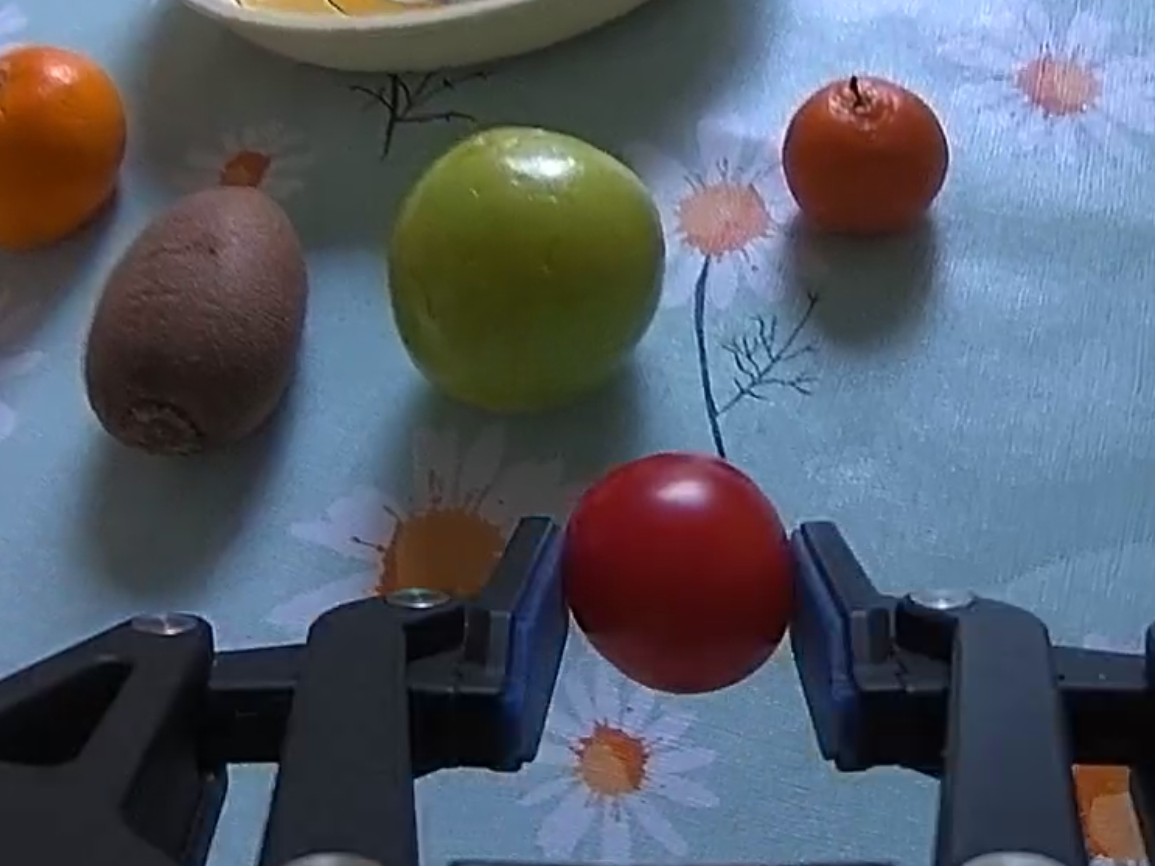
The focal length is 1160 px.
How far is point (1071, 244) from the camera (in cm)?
25.3
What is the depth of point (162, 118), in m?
0.313
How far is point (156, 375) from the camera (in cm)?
21.7
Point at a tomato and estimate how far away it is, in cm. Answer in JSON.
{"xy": [675, 563], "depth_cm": 13.0}
